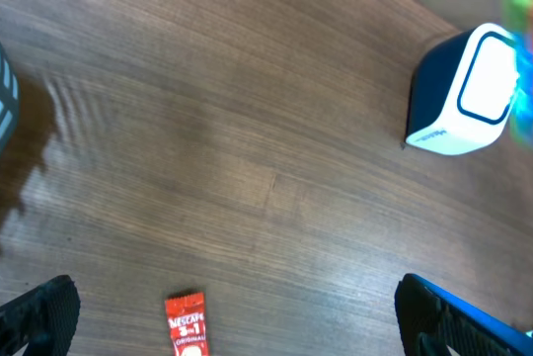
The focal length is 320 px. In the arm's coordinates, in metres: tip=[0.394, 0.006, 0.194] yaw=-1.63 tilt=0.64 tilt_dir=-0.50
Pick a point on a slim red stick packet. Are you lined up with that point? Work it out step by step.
Slim red stick packet: at (186, 307)
Where the gripper would land if it went straight down: (169, 240)
Error right in the image ≈ 0.016 m
Error up in the image ≈ -0.057 m
Image right, in the arm's axes = (cos(yaw), sin(yaw)) = (cos(-1.63), sin(-1.63)) = (-0.059, -0.998)
Image up, in the arm's axes = (-sin(yaw), cos(yaw)) = (0.998, -0.059)
Move = error right · image right + error up · image up = 0.016 · (-0.059, -0.998) + (-0.057) · (0.998, -0.059) = (-0.058, -0.013) m
New position = tip + move = (0.394, 0.006) + (-0.058, -0.013) = (0.336, -0.007) m
Distance to move = √((-0.058)² + (-0.013)²) = 0.059 m
Lined up (within 0.02 m)? 0.059 ≥ 0.02, so no
